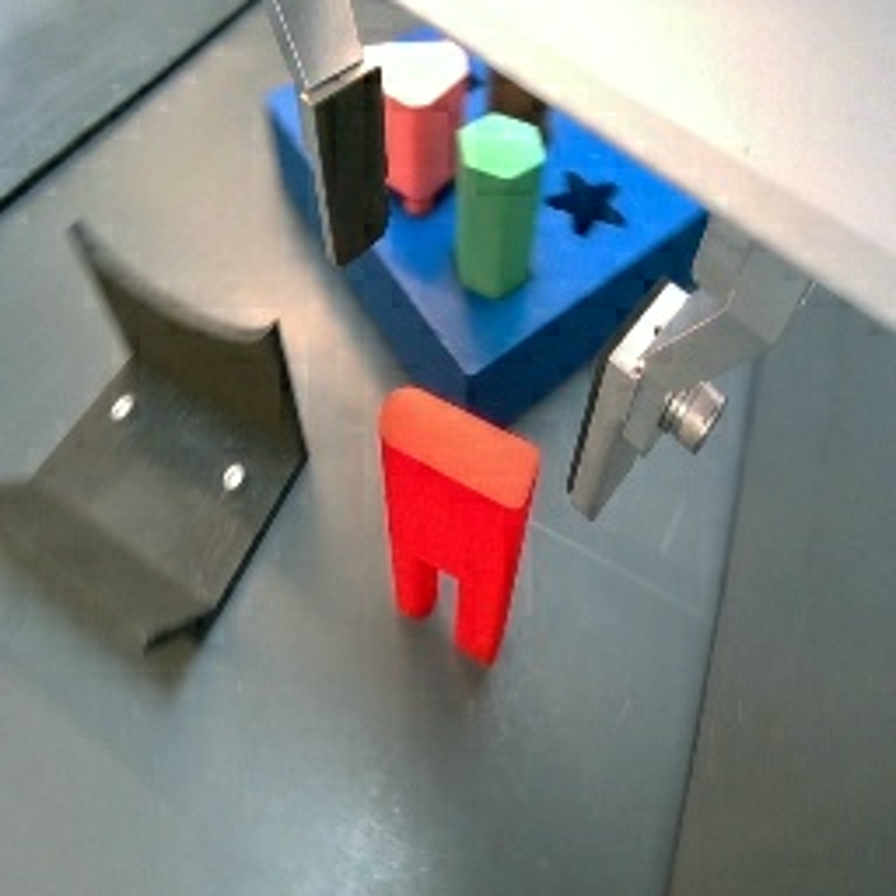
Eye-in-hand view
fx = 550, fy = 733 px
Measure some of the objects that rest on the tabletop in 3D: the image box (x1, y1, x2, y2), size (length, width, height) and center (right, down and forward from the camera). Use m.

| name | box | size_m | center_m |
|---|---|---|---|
| red plastic block | [378, 388, 539, 665] | [0.052, 0.021, 0.101] | [0.002, 0.030, 0.213] |

